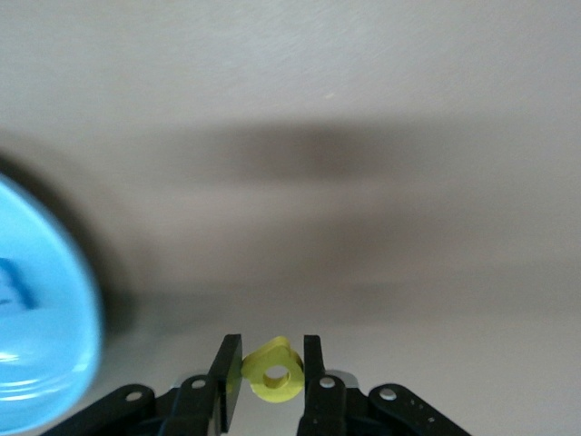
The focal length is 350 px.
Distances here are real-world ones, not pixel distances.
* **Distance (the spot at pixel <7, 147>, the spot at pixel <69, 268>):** 74 millimeters.
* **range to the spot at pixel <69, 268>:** 184 millimeters.
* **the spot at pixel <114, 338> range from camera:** 229 millimeters.
